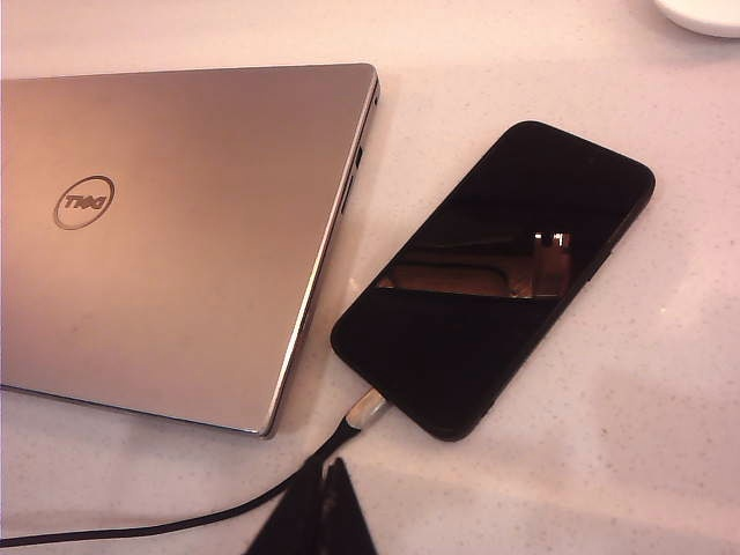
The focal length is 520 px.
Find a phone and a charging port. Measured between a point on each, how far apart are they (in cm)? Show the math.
Phone: pixel (498, 278), depth ≈ 24.4 cm
Charging port: pixel (382, 397), depth ≈ 23.2 cm
Difference in the image plane ≈ 7.6 cm
Depth difference = 24.4 - 23.2 = 1.2 cm
Total distance = √(difference in the image plane² + depth difference²) = √(7.6² + 1.2²) = 7.7 cm
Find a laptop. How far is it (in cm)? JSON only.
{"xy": [175, 231], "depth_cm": 29.0}
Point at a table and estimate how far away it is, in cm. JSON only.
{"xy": [648, 438], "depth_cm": 20.6}
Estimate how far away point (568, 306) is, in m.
0.24
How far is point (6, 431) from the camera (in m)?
0.27
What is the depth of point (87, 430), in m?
0.26
